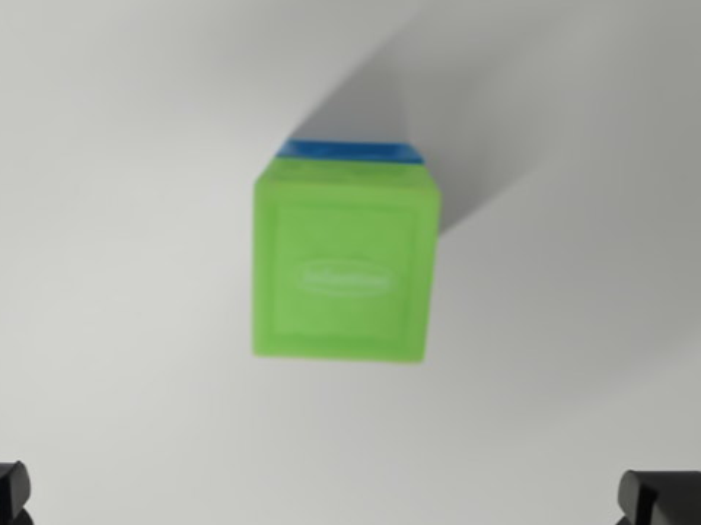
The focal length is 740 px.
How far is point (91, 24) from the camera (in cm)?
29.8
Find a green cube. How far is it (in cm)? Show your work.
Pixel: (346, 215)
Edges: (254, 246), (433, 254)
Apparent size = sqrt((433 - 254)^2 + (254 - 246)^2) = 179 px
Real size: about 5.3 cm
Depth = focal length * real size / apparent size = 740 * 5.3 / 179 = 21.9 cm
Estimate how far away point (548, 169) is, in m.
0.314
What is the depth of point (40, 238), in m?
0.326
